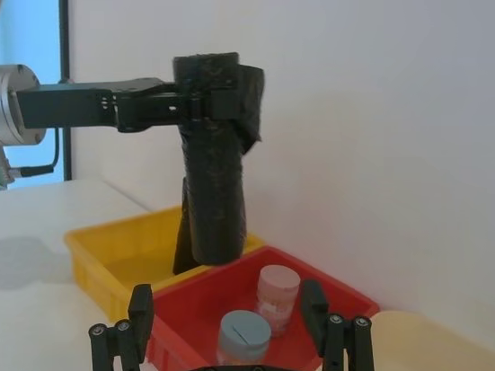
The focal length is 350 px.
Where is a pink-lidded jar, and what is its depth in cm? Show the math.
Location: (278, 285)
Edge pixels: (257, 296), (294, 304)
Size in pixels = √((294 - 257)² + (304 - 296)²) = 38 px
Real size ≈ 4.5 cm
Distance from the camera = focal length × real size / size in pixels = 350 × 4.5 / 38 = 41.4 cm
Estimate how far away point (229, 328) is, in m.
0.337
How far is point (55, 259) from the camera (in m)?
0.541
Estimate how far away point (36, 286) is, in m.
0.482
